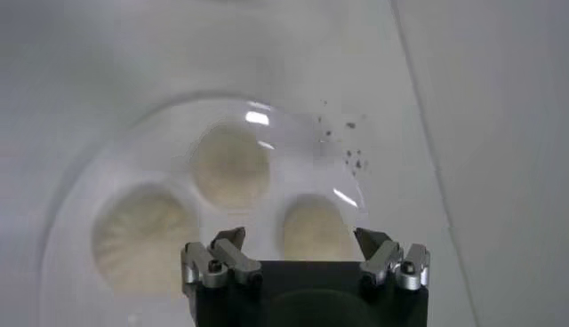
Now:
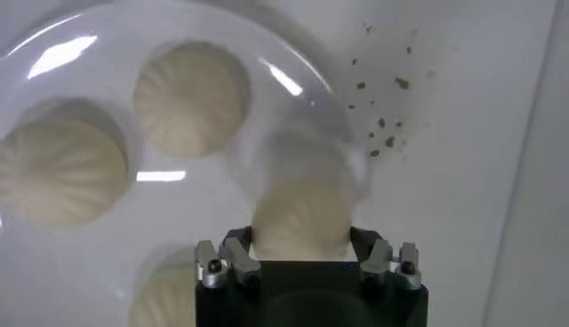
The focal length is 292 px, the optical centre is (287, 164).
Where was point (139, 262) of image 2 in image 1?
hidden
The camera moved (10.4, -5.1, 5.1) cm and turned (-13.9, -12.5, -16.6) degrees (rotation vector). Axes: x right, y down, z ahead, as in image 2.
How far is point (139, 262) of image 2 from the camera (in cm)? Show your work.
Same point in image 1: hidden, so can't triangulate
Depth by eye ≈ 26.4 cm
